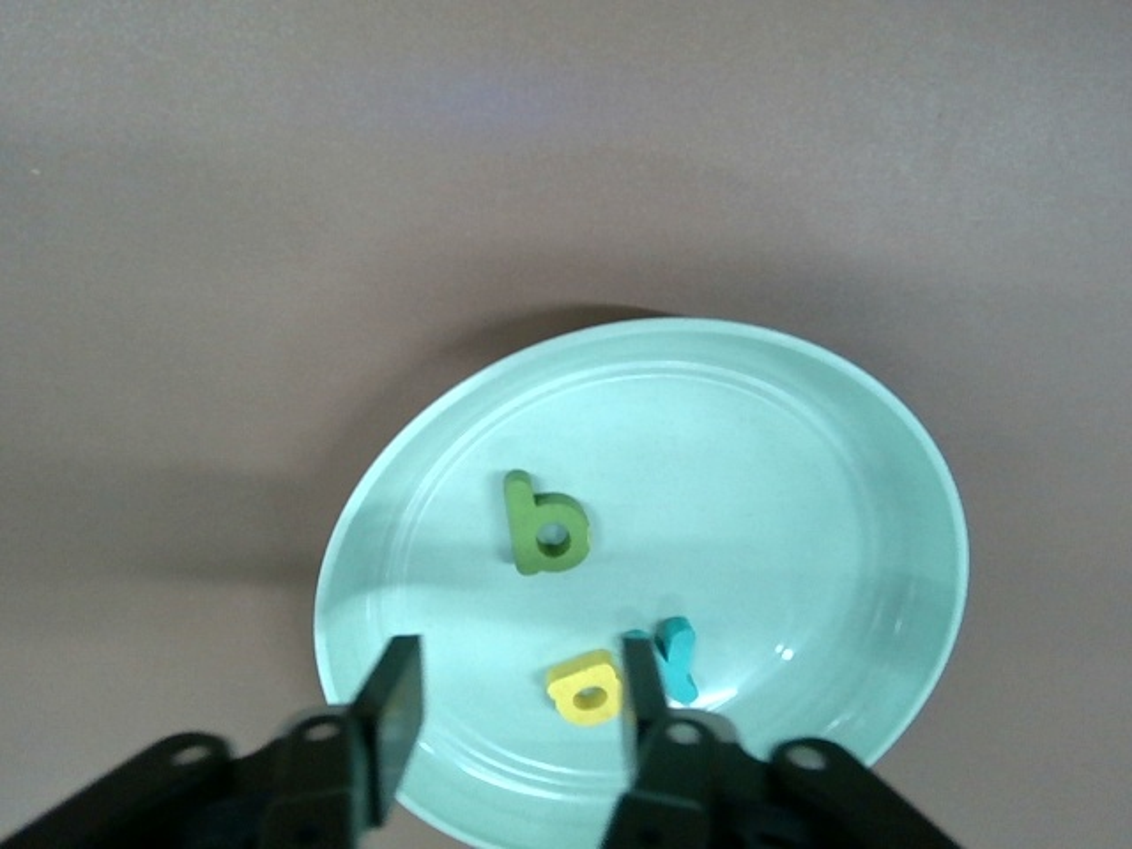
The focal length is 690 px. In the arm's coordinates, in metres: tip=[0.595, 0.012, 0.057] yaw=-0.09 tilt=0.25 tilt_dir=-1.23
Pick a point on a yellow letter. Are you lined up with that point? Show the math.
Yellow letter: pixel (584, 687)
Where the gripper would land: (516, 568)
Offset right in the picture ≈ 0.022 m
Offset up in the picture ≈ -0.049 m
Picture right, in the arm's axes = (cos(yaw), sin(yaw)) = (cos(-0.09), sin(-0.09)) = (0.996, -0.090)
Picture up, in the arm's axes = (-sin(yaw), cos(yaw)) = (0.090, 0.996)
Move = offset right × picture right + offset up × picture up = 0.022 × (0.996, -0.090) + (-0.049) × (0.090, 0.996) = (0.018, -0.051) m
Target = tip + move = (0.595, 0.012) + (0.018, -0.051) = (0.613, -0.039) m
Length of the move = √(0.018² + (-0.051)²) = 0.054 m
Lined up (within 0.02 m)? 0.054 ≥ 0.02, so no
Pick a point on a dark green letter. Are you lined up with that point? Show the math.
Dark green letter: pixel (543, 524)
Where the gripper would land: (516, 568)
Offset right in the picture ≈ 0.009 m
Offset up in the picture ≈ 0.012 m
Picture right, in the arm's axes = (cos(yaw), sin(yaw)) = (cos(-0.09), sin(-0.09)) = (0.996, -0.090)
Picture up, in the arm's axes = (-sin(yaw), cos(yaw)) = (0.090, 0.996)
Move = offset right × picture right + offset up × picture up = 0.009 × (0.996, -0.090) + 0.012 × (0.090, 0.996) = (0.010, 0.011) m
Target = tip + move = (0.595, 0.012) + (0.010, 0.011) = (0.605, 0.023) m
Length of the move = √(0.010² + 0.011²) = 0.015 m
Lined up (within 0.02 m)? 0.015 < 0.02, so yes
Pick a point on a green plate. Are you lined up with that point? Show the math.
Green plate: pixel (833, 480)
Where the gripper would land: (516, 568)
Offset right in the picture ≈ 0.100 m
Offset up in the picture ≈ 0.023 m
Picture right, in the arm's axes = (cos(yaw), sin(yaw)) = (cos(-0.09), sin(-0.09)) = (0.996, -0.090)
Picture up, in the arm's axes = (-sin(yaw), cos(yaw)) = (0.090, 0.996)
Move = offset right × picture right + offset up × picture up = 0.100 × (0.996, -0.090) + 0.023 × (0.090, 0.996) = (0.102, 0.014) m
Target = tip + move = (0.595, 0.012) + (0.102, 0.014) = (0.697, 0.026) m
Length of the move = √(0.102² + 0.014²) = 0.103 m
Lined up (within 0.02 m)? 0.103 ≥ 0.02, so no
